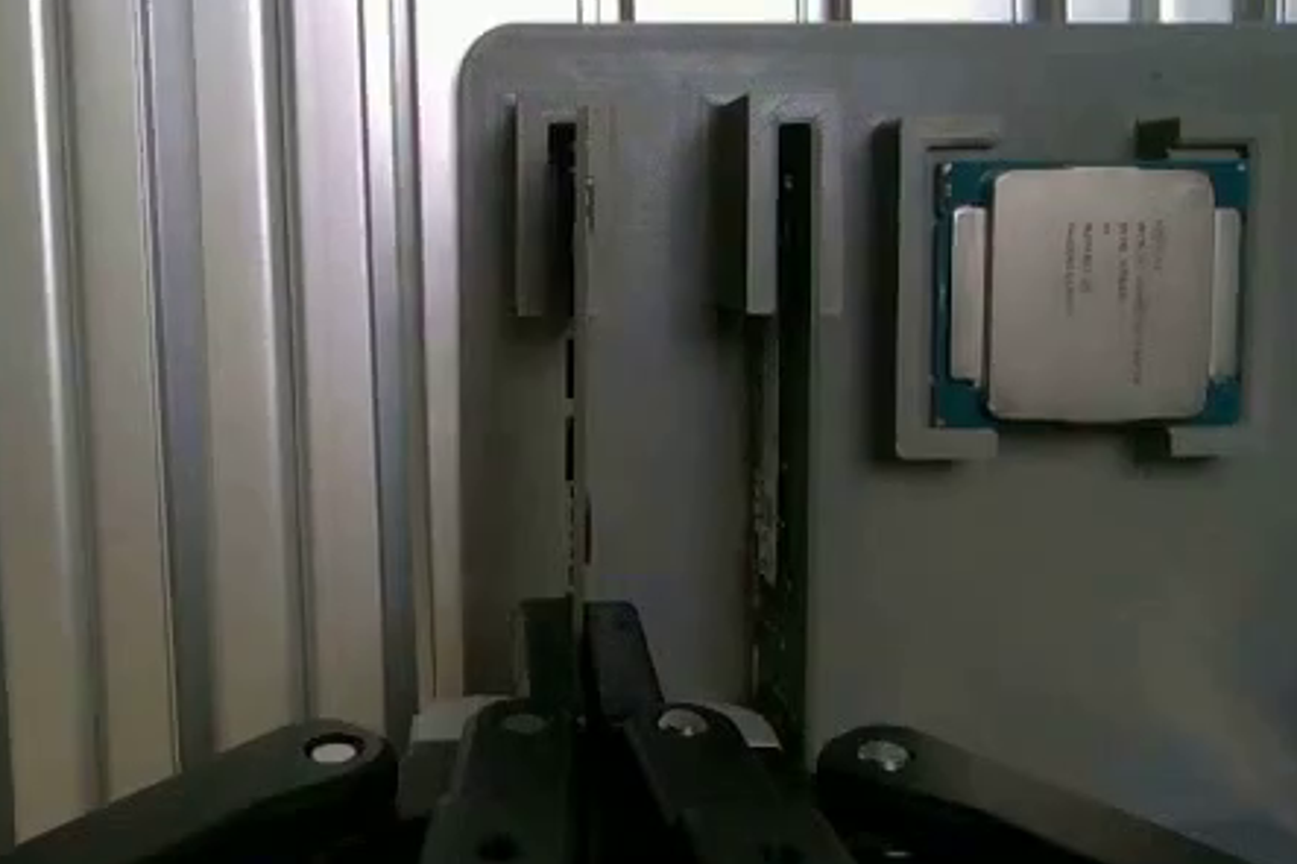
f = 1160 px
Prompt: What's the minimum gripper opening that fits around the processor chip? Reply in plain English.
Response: 51 millimeters

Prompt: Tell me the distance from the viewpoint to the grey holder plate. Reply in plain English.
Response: It's roughly 205 millimeters from the lens.

